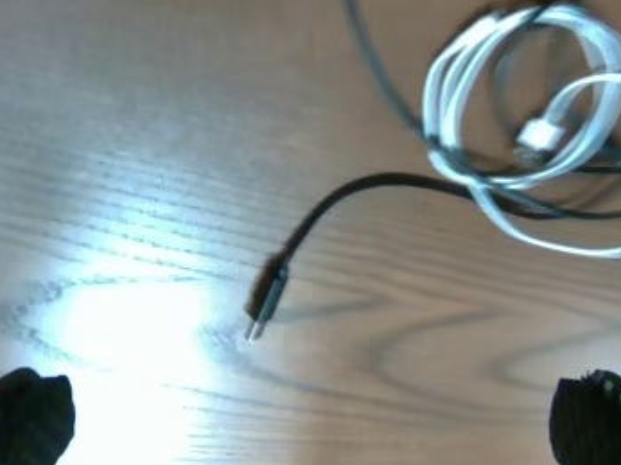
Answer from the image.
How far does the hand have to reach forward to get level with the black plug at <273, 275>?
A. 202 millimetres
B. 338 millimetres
A.
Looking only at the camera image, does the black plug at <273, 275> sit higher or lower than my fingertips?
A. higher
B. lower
A.
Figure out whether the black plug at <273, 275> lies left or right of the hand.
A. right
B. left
B.
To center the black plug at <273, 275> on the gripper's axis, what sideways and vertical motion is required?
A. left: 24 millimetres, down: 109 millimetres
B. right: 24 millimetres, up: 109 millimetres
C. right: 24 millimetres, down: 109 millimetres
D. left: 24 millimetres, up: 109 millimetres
A.
